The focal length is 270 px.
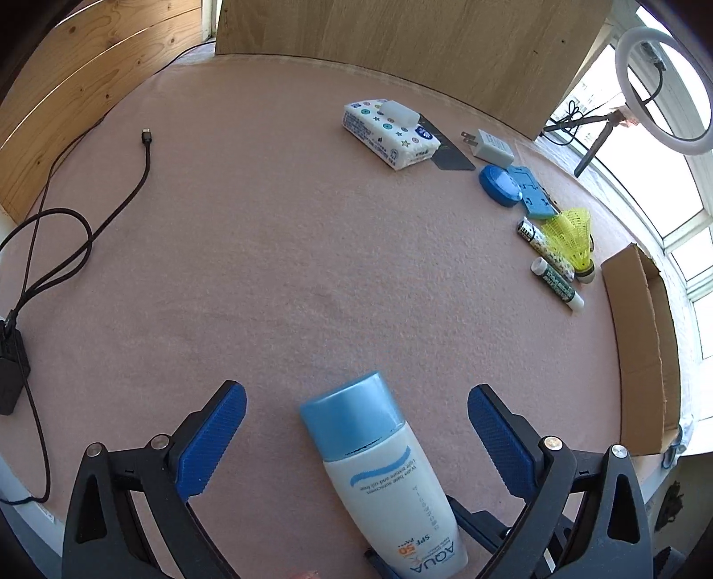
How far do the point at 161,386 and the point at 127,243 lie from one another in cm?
10.2

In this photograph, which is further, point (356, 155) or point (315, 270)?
point (356, 155)

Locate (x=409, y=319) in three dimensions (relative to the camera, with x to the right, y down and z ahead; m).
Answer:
(0.031, 0.010, 0.163)

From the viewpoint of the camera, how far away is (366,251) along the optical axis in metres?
0.173

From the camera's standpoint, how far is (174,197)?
0.506 feet

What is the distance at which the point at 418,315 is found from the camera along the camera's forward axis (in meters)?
0.166

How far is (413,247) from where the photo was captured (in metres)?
0.183

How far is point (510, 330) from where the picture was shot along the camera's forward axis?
0.180m

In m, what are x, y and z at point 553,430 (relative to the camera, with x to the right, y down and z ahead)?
(0.157, 0.102, 0.160)

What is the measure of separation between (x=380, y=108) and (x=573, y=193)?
1.140ft

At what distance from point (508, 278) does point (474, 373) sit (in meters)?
0.088

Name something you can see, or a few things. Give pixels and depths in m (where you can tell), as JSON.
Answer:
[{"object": "yellow shuttlecock", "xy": [573, 238], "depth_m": 0.211}, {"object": "green stick", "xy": [557, 285], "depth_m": 0.198}, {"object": "white charger", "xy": [490, 145], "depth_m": 0.235}, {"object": "cardboard box", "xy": [637, 339]}, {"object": "blue round lid", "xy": [499, 185], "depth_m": 0.223}, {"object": "bottle", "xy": [383, 472], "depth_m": 0.101}]

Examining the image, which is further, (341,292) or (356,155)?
(356,155)

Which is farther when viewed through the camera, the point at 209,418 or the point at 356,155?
the point at 356,155

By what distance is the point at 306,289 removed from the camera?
15.5cm

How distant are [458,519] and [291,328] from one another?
0.464 feet

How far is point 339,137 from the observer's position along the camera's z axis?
0.210 meters

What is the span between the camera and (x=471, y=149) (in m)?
0.255
